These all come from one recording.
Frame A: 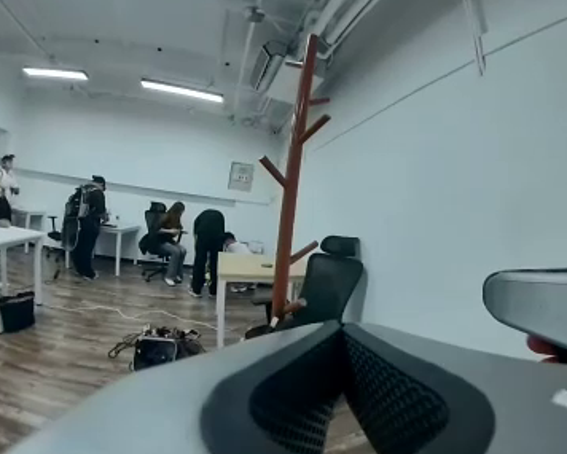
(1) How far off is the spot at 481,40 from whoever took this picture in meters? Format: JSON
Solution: {"result_m": 0.8}
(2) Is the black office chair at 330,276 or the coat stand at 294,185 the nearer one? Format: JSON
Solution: {"result": "coat stand"}
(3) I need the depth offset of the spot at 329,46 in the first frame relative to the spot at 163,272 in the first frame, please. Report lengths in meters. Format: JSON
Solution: {"result_m": -2.6}
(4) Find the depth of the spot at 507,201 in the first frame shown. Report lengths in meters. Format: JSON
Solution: {"result_m": 0.7}
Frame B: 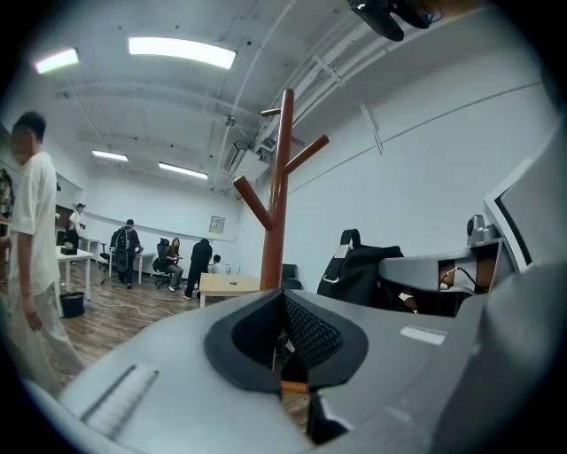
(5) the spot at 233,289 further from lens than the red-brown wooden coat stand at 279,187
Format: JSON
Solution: {"result": true}
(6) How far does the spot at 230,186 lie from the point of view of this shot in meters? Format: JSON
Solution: {"result_m": 4.2}
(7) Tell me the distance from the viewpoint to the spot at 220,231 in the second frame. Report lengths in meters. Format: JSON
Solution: {"result_m": 4.4}
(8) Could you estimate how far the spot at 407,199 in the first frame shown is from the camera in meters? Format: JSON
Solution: {"result_m": 1.4}
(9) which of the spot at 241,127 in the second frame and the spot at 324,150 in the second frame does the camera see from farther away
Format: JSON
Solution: {"result": "spot at 241,127 in the second frame"}
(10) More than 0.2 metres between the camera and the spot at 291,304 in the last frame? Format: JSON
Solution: {"result": false}
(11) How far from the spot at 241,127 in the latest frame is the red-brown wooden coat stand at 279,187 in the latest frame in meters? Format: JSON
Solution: {"result_m": 2.6}
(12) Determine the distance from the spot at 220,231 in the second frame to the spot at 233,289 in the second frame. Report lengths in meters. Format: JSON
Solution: {"result_m": 3.3}
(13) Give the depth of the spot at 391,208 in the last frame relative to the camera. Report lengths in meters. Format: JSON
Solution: {"result_m": 0.8}
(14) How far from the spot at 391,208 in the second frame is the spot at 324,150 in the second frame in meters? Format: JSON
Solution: {"result_m": 1.1}
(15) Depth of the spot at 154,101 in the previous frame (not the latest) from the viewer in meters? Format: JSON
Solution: {"result_m": 4.4}
